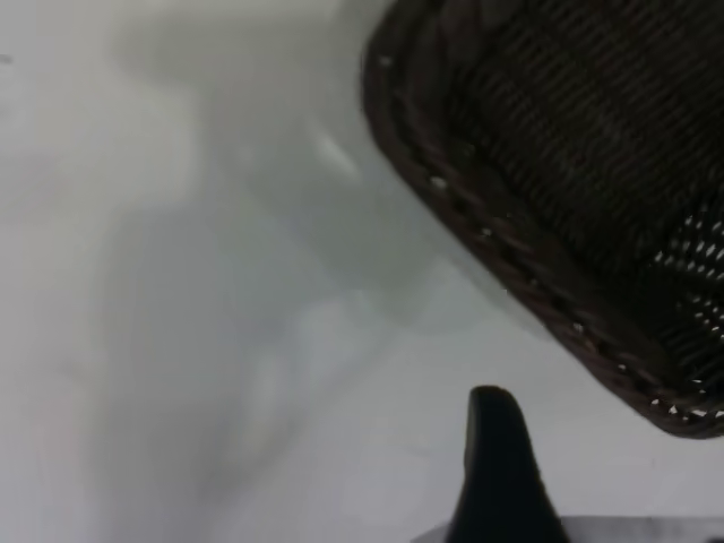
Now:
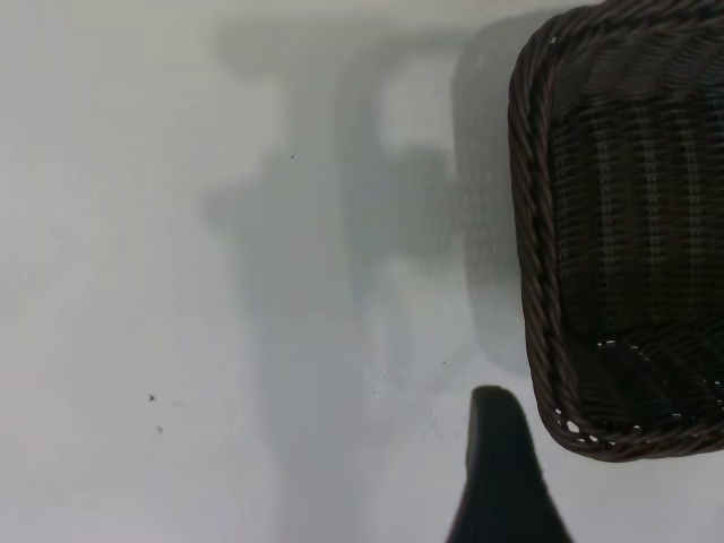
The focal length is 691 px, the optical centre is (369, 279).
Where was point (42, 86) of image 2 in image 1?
out of view
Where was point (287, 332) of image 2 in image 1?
[226, 19]
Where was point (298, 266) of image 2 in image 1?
out of view
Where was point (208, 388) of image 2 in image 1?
[94, 68]
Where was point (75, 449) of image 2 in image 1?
out of view
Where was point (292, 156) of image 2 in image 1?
out of view
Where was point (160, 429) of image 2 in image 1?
[8, 108]
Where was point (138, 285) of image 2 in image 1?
out of view
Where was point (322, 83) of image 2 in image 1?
out of view
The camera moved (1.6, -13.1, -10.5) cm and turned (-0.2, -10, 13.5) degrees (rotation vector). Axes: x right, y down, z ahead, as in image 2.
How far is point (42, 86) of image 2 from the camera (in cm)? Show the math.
Same point in image 1: out of view, so can't triangulate
Depth ≈ 37.4 cm
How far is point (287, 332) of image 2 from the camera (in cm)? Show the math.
Same point in image 1: (226, 19)
Lens distortion: small
Without the rotation = (226, 19) rotated by (0.2, 10, -13.5) degrees = (292, 49)
Parallax in y = 49 − 332 = -283 px
Pixels from centre = 49 − 279 = -230 px
Depth = (focal length × move down − pixels from centre × move ahead) / parallax = (691 × (-13.1) − (-230) × (-10.5)) / (-283) = (-9052.1 − 2415) / (-283) = -11467.1 / (-283) = 40.5 cm
